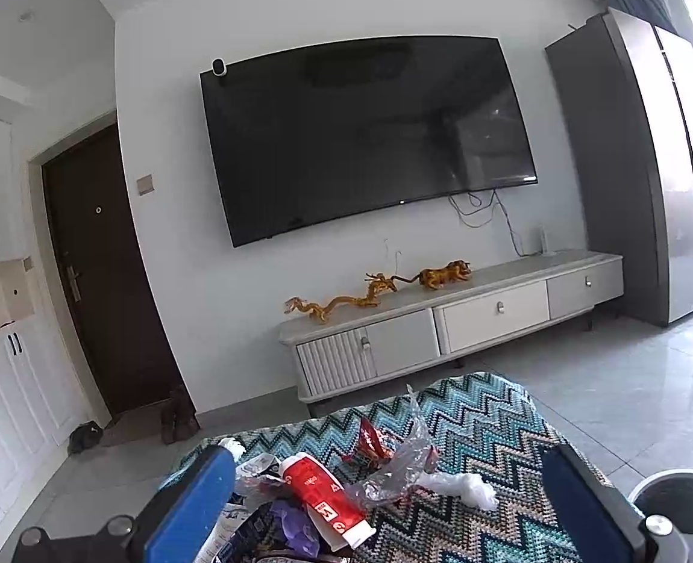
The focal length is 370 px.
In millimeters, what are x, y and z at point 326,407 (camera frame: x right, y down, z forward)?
(-90, 532, 1514)

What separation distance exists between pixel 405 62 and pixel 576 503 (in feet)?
6.312

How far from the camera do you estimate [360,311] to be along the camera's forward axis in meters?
1.571

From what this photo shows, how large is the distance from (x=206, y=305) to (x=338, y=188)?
2.647 ft

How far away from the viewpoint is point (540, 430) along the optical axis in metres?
0.417

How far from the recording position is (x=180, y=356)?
1.687 metres

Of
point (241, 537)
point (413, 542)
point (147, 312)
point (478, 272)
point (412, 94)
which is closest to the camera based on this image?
point (413, 542)

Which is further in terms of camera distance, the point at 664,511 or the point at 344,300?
the point at 344,300

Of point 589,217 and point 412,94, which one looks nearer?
point 412,94

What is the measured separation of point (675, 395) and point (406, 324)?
1149mm

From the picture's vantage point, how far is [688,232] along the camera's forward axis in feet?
4.331

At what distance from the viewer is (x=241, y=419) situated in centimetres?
171.8

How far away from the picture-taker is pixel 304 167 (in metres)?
1.593

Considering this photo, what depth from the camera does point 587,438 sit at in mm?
919

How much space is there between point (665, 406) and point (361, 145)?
5.415 ft

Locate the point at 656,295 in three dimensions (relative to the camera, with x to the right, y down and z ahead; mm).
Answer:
(1596, 2, 1432)

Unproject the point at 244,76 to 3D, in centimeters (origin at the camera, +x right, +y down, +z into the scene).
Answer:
(-49.2, -97.3, 150.3)

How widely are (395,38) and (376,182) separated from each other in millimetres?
795

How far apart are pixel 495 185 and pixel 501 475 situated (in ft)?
5.421

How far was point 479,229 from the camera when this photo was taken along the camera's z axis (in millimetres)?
1813

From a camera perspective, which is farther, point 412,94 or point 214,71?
point 412,94

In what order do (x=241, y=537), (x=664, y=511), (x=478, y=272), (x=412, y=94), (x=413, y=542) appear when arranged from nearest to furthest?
(x=413, y=542) < (x=241, y=537) < (x=664, y=511) < (x=412, y=94) < (x=478, y=272)

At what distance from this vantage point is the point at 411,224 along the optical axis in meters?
1.743
